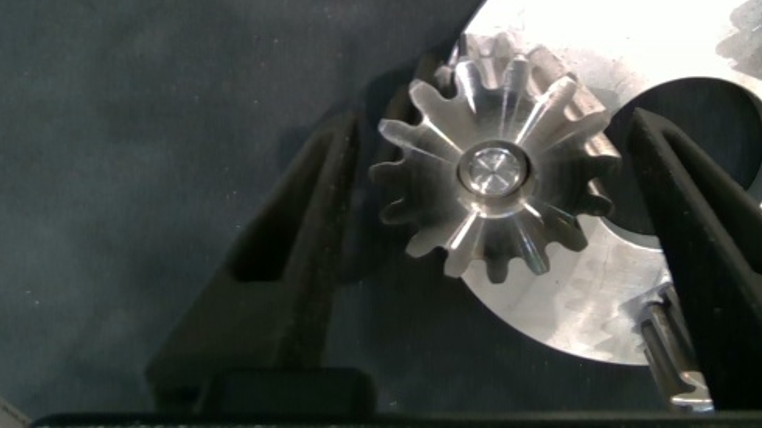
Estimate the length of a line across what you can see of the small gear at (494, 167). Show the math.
Real span ~ 5.0 cm
Opposite edges: (410, 253), (578, 84)
Span in pixels = sqrt((578 - 410)**2 + (253 - 84)**2) = 238 px
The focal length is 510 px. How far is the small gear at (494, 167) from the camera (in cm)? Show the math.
Depth = focal length * real span / span in pixels = 510 * 5.0 / 238 = 10.7 cm
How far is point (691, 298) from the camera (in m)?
0.094
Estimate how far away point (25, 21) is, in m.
0.136
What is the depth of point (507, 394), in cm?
17.6
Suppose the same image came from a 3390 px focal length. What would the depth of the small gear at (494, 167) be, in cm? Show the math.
Depth = focal length * real span / span in pixels = 3390 * 5.0 / 238 = 71.2 cm
